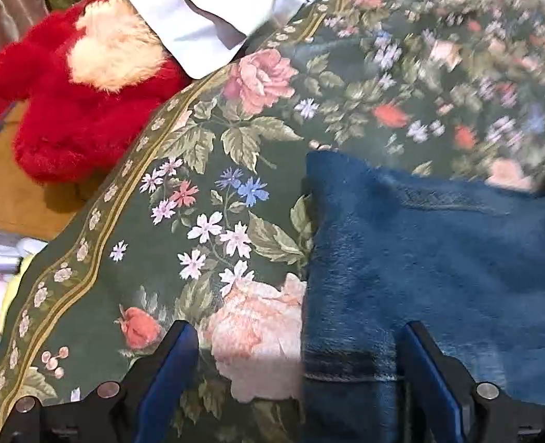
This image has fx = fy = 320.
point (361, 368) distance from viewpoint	10 cm
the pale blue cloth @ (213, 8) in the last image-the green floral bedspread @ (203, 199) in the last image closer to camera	the green floral bedspread
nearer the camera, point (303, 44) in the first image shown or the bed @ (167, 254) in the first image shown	the bed @ (167, 254) in the first image shown
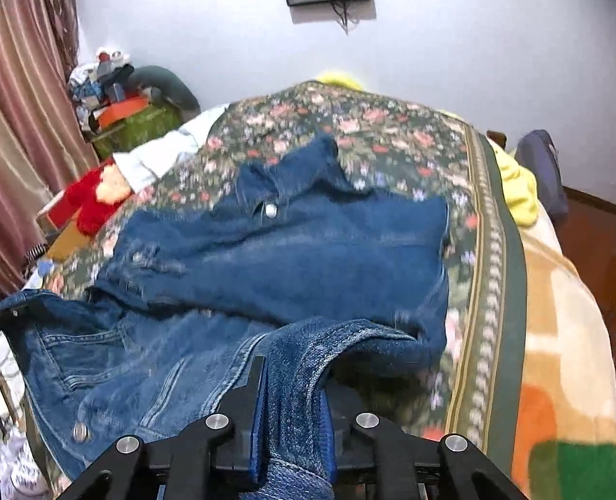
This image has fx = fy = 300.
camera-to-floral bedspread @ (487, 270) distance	28 cm
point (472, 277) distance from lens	28 cm
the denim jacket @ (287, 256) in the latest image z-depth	31 cm
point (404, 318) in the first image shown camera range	11 cm
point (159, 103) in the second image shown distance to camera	147 cm
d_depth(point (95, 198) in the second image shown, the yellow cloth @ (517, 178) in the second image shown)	16 cm
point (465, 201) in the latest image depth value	37 cm
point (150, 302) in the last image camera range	34 cm
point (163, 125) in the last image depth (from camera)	154 cm
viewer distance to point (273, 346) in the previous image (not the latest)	11 cm
